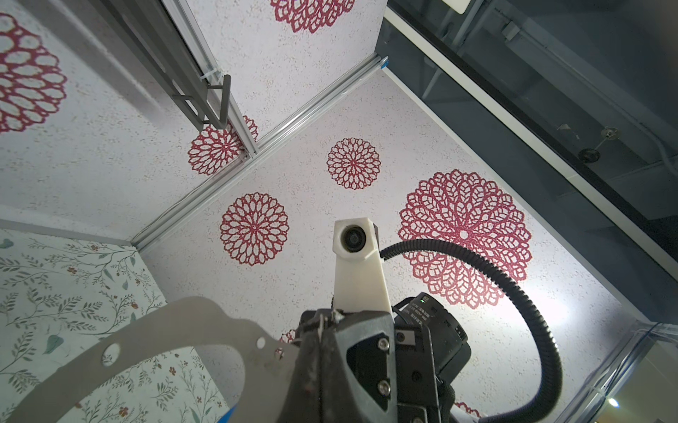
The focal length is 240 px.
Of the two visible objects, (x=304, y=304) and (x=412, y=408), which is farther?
(x=304, y=304)

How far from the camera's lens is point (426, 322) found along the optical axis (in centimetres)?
22.8

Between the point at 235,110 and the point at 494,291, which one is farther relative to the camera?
the point at 494,291

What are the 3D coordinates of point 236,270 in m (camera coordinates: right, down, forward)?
(-0.239, 0.168, 0.692)

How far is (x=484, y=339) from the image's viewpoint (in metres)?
0.63

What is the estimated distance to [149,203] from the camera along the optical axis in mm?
633

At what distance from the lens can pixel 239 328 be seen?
4.45 inches

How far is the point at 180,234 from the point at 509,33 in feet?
7.35

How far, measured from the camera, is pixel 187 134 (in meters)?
0.55

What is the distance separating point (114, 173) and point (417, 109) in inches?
33.45

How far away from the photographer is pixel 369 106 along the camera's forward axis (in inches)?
31.44

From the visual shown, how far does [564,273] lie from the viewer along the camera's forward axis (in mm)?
663

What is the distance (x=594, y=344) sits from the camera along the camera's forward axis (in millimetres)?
622

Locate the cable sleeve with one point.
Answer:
(440, 245)

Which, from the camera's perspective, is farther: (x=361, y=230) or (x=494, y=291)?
(x=494, y=291)

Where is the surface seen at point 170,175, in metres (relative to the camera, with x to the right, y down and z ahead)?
(-0.379, -0.082, 0.609)

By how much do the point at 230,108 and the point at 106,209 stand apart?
362mm

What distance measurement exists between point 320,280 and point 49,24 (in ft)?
2.15
